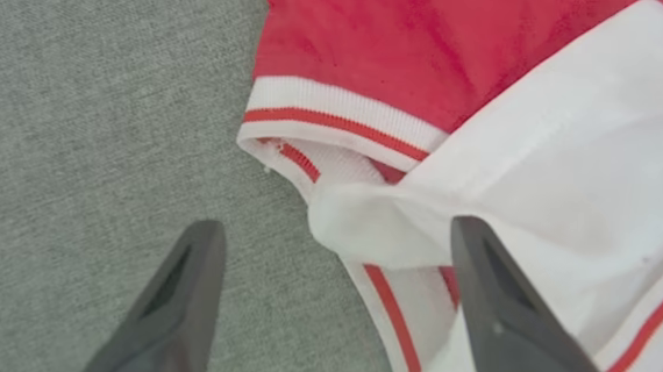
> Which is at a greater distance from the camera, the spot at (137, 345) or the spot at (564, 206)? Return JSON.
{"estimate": "spot at (564, 206)"}
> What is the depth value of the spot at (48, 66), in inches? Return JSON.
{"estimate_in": 7.6}
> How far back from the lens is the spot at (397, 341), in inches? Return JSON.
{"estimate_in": 6.8}
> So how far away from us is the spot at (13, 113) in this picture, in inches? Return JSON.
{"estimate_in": 7.6}
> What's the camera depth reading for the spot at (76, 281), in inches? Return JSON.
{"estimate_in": 7.3}
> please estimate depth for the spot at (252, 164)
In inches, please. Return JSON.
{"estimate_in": 7.3}
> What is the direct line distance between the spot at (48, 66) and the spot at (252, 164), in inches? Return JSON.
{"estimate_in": 3.1}
